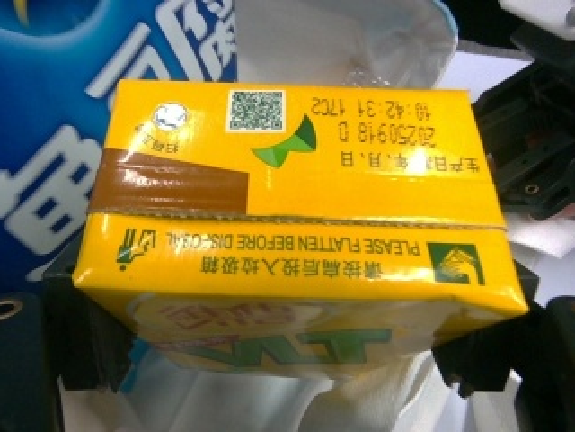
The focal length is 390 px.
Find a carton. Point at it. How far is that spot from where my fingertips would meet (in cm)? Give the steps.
Where the fingertips would meet: at (268, 223), depth ~ 11.2 cm
Carton: at (295, 254), depth ~ 6.4 cm
Forward = object depth - fingertip depth = 6.4 - 11.2 = -4.8 cm
Right of the fingertips ~ 0.0 cm
Down from the fingertips ~ 0.4 cm
Straight-line distance = sqrt(forward**2 + right**2 + down**2) = sqrt((-4.8)**2 + 0.0**2 + 0.4**2) = 4.8 cm
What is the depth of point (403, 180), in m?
0.068
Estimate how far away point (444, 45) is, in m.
0.170
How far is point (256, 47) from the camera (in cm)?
24.0
